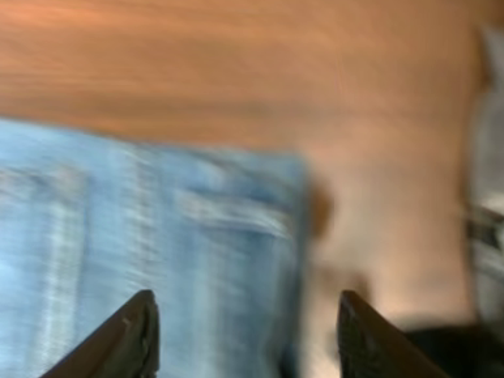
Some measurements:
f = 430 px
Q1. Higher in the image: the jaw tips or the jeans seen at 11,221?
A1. the jeans seen at 11,221

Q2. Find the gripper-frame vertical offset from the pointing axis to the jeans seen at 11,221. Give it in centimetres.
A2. down: 6 cm

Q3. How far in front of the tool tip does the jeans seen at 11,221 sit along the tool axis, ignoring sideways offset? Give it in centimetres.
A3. 12 cm

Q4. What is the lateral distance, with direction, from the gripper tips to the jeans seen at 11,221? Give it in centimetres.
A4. left: 13 cm

